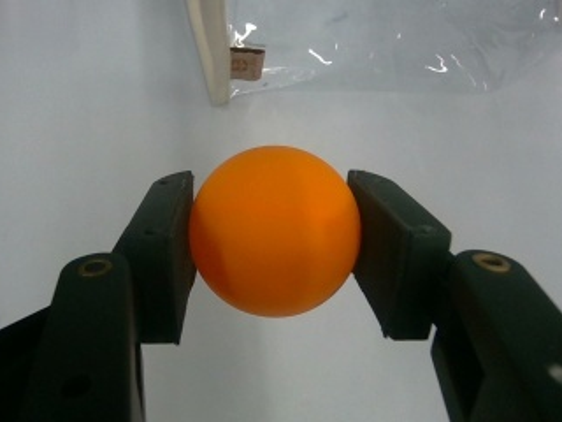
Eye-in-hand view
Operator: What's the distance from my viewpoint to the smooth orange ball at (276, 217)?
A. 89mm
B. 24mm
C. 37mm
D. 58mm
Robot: A. 89mm
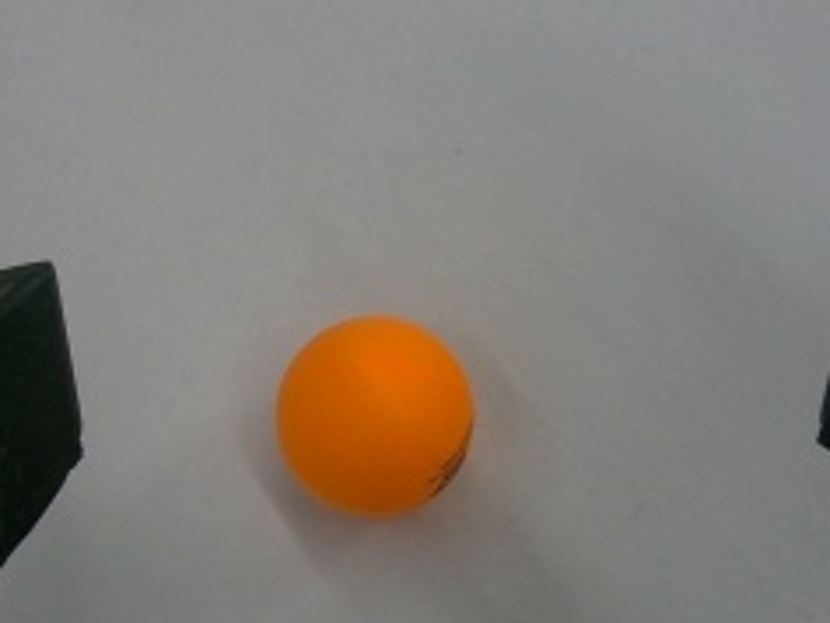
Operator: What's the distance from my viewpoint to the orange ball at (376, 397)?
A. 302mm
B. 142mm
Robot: B. 142mm
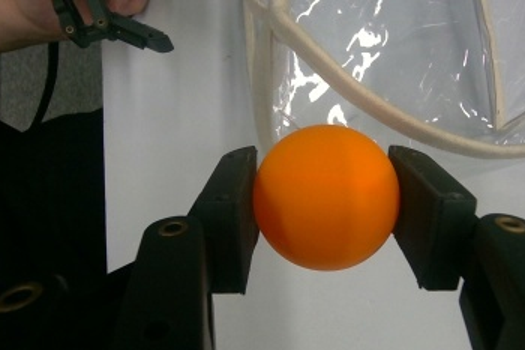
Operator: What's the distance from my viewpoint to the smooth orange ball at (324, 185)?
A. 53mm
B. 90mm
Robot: B. 90mm
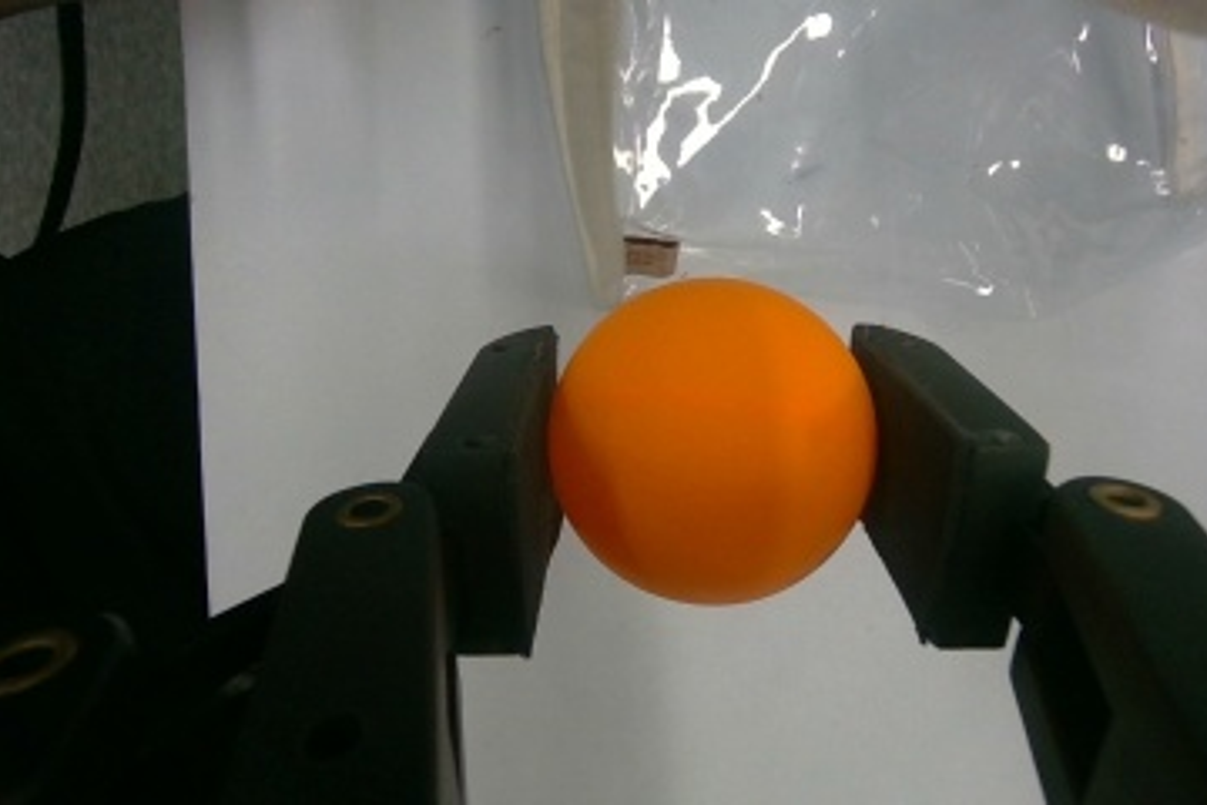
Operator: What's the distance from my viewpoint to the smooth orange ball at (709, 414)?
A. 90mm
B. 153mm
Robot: A. 90mm
